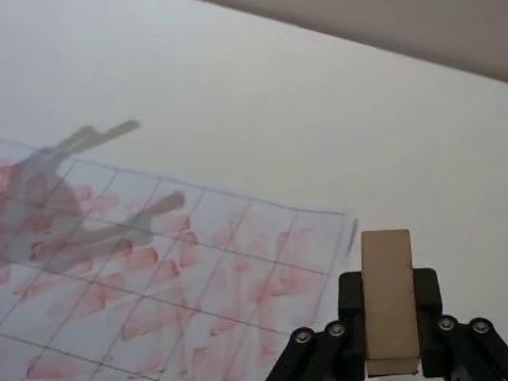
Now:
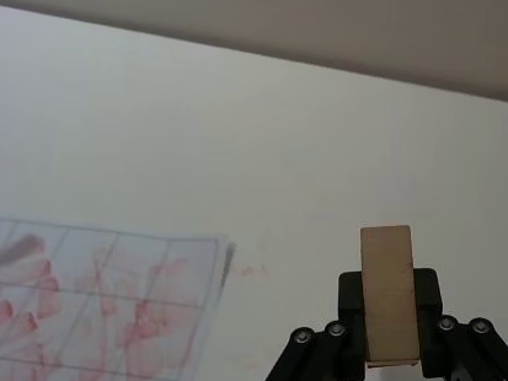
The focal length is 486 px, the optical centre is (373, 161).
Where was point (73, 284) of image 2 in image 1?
[209, 240]
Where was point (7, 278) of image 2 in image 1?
[156, 228]
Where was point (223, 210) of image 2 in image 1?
[346, 188]
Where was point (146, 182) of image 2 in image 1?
[275, 155]
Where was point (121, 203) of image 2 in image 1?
[252, 172]
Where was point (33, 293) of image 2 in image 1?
[175, 243]
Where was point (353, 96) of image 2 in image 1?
[470, 94]
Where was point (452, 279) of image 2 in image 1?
out of view
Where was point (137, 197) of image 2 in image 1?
[266, 168]
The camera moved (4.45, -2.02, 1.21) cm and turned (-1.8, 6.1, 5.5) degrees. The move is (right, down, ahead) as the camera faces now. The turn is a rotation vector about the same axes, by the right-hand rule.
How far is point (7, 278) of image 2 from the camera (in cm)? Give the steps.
Match in image 1: (156, 228)
Lens distortion: small
Without the rotation = (156, 228) rotated by (1.8, -6.1, -5.5) degrees = (99, 240)
Parallax in x = 99 - 7 = 92 px
Pixels from centre = 99 - 373 = -274 px
Depth = (focal length * move right - pixels from centre * move ahead) / parallax = (486 * 4.45 - (-274) * 1.21) / 92 = (2162.7 - (-331.54)) / 92 = 2494.24 / 92 = 27.1 cm
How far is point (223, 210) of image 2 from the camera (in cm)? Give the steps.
Match in image 1: (346, 188)
Lens distortion: small
Without the rotation = (346, 188) rotated by (1.8, -6.1, -5.5) degrees = (296, 178)
Parallax in x = 296 - 223 = 73 px
Pixels from centre = 296 - 373 = -77 px
Depth = (focal length * move right - pixels from centre * move ahead) / parallax = (486 * 4.45 - (-77) * 1.21) / 73 = (2162.7 - (-93.17)) / 73 = 2255.87 / 73 = 30.9 cm
